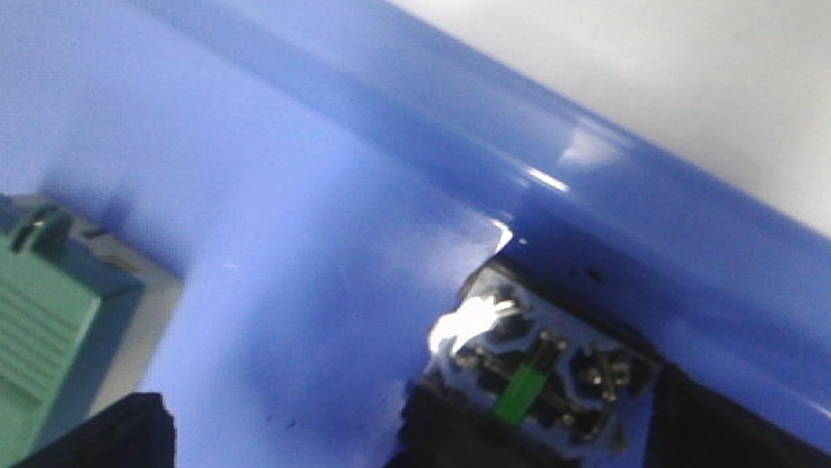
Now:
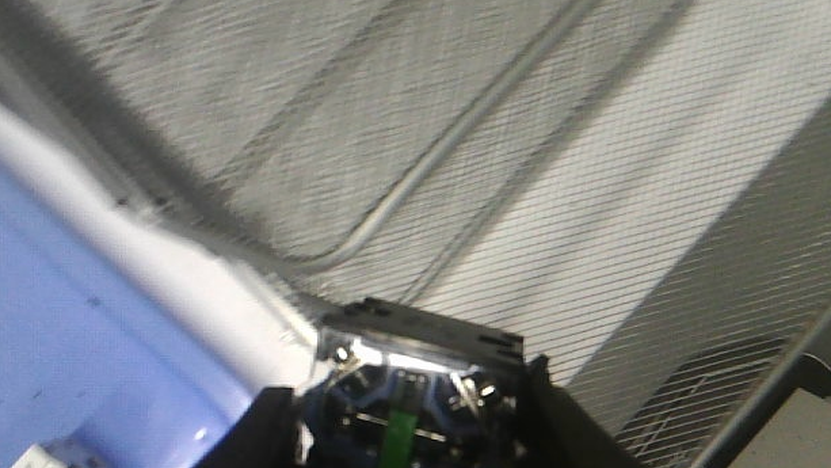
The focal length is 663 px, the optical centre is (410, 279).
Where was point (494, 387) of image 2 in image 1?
moved
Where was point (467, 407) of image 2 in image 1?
moved
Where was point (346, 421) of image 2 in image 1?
moved
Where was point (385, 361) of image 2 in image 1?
moved
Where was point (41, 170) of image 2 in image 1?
out of view
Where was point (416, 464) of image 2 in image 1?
moved
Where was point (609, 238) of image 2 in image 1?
out of view
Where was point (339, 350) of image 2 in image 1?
moved
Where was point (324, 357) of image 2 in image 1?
moved
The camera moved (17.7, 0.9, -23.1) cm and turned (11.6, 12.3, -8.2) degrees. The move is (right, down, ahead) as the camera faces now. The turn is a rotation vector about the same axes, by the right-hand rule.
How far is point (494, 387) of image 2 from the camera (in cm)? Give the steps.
In image 1: it moved, so can't triangulate
Depth by eye: about 10.6 cm
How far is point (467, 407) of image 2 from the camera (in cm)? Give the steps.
In image 1: it moved, so can't triangulate
Depth by eye: about 10.6 cm
